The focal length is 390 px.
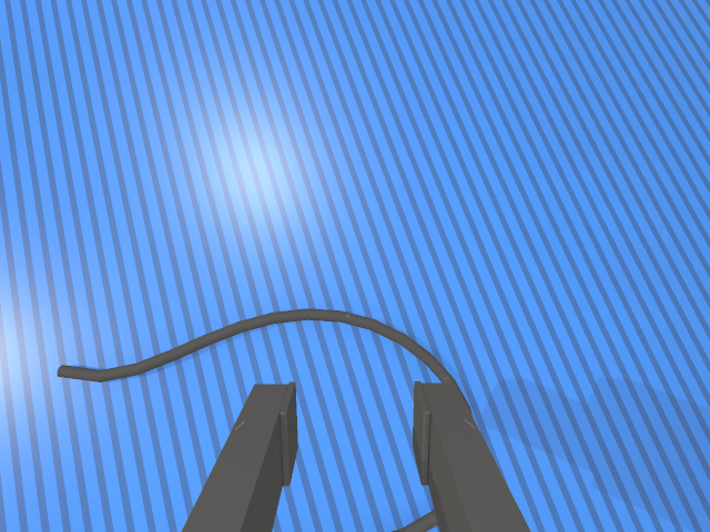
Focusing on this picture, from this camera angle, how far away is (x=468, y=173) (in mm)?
236

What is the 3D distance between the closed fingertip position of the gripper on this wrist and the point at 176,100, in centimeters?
21.8

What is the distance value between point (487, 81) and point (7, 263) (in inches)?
11.78

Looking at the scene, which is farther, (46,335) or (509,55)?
(509,55)

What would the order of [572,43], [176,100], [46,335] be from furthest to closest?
[572,43]
[176,100]
[46,335]

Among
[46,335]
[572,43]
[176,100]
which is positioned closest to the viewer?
[46,335]

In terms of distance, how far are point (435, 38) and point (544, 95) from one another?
8.0cm

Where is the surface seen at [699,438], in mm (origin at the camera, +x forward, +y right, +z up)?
(203, 178, -89)

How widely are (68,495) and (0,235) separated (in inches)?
5.60

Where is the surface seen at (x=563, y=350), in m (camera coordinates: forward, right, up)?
(0.212, 0.112, -0.046)

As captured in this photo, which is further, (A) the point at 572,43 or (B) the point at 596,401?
(A) the point at 572,43

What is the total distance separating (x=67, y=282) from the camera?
0.212m

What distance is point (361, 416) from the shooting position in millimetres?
201

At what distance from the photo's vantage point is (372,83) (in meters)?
0.249

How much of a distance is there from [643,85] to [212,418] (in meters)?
0.328

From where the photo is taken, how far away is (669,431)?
8.02 inches

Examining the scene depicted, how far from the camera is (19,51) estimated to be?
9.68 inches

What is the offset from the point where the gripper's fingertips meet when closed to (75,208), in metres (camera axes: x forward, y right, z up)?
(0.097, -0.157, 0.079)

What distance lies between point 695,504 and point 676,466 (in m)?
0.019

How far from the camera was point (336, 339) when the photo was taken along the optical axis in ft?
0.687

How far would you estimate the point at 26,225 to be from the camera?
0.219 meters

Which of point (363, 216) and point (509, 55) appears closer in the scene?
point (363, 216)

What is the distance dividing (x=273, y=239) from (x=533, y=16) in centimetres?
23.1

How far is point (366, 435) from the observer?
19.8cm

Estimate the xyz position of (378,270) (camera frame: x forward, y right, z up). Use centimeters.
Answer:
(21.9, 1.3, -0.3)

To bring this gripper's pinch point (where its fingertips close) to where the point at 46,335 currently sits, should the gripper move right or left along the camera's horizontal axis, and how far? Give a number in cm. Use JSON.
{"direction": "left", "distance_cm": 16.0}

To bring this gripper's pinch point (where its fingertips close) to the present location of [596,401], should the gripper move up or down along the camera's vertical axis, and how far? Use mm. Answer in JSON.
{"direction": "down", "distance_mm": 24}
